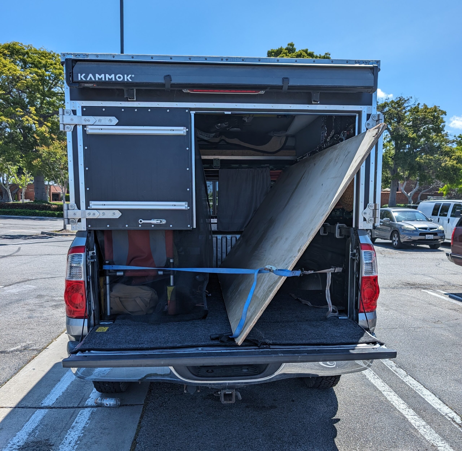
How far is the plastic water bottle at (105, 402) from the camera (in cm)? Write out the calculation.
Opposite edges: (94, 401), (120, 402)
Real size ≈ 22.3 cm
Apparent size = sqrt((120 - 94)^2 + (402 - 401)^2) = 26 px
Focal length ≈ 360 px
Depth = focal length * real size / apparent size = 360 * 22.3 / 26 = 308.8 cm
